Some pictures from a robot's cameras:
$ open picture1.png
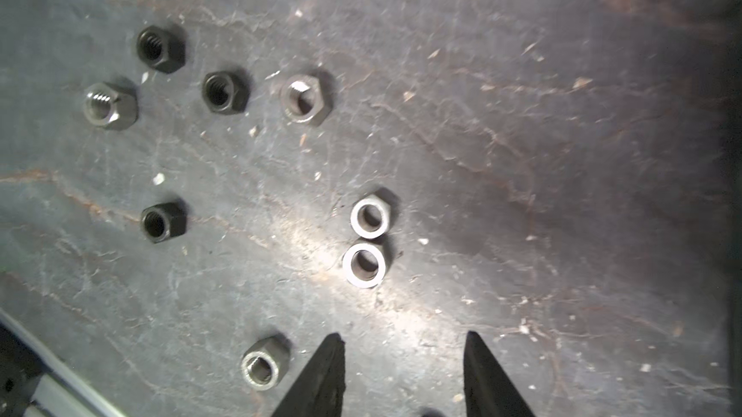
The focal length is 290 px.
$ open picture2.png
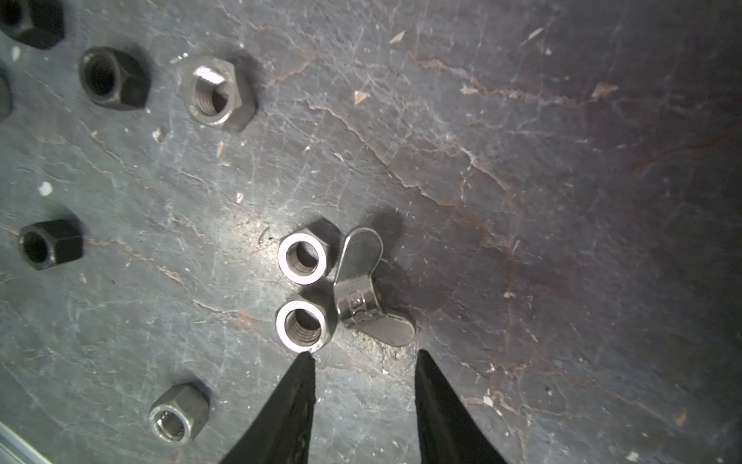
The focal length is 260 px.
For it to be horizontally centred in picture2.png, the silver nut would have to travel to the right.
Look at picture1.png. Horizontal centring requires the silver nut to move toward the right.
